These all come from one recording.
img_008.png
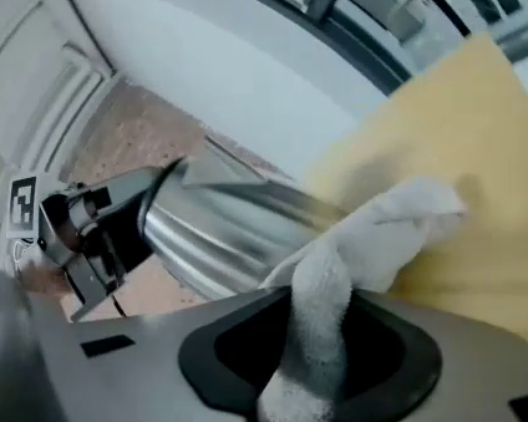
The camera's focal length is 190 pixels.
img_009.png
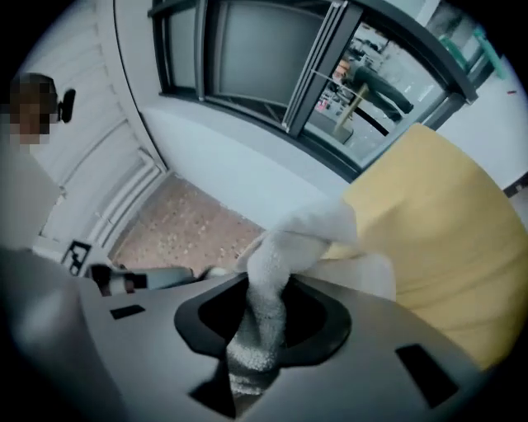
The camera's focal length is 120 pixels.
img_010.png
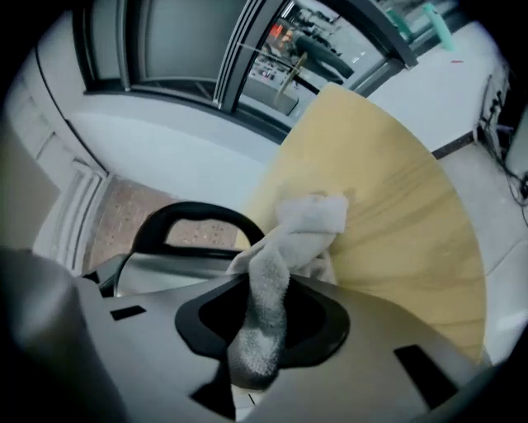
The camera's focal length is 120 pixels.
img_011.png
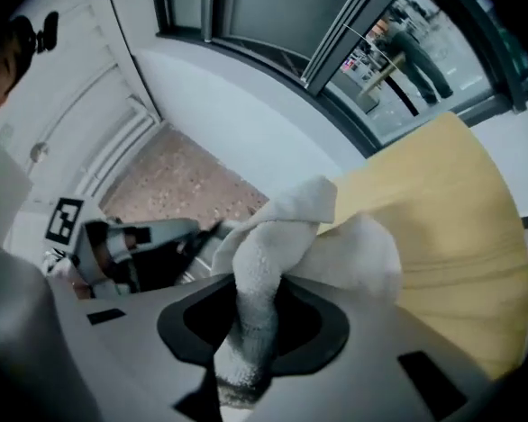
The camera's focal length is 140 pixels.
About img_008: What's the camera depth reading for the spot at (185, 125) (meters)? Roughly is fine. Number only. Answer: 1.57
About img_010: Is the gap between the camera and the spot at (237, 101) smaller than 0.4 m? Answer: no
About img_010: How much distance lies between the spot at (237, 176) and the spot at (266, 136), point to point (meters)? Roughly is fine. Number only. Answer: 0.35
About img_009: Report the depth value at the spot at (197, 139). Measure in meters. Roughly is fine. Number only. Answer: 0.83
